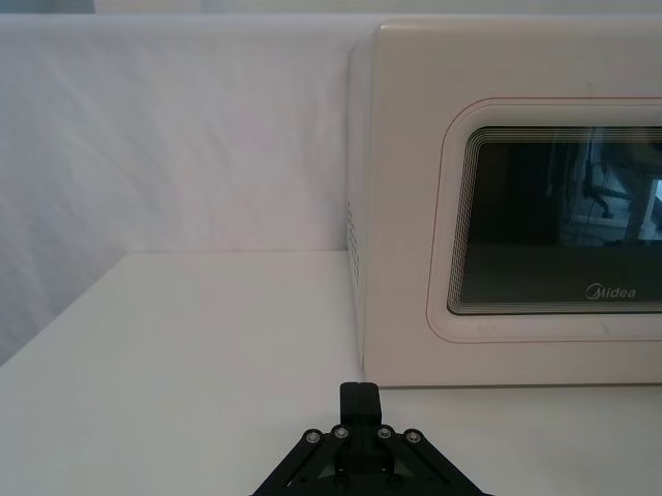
Input: What is the distance between the camera and point (551, 426)?
Output: 0.299 metres.
Input: What is the distance between the camera and point (319, 56)?
Output: 0.483 metres.
Input: What is the distance between the camera and point (216, 335)?
Output: 0.410 metres.
Input: What is the distance between the camera and point (568, 308)?
Output: 0.291 metres.
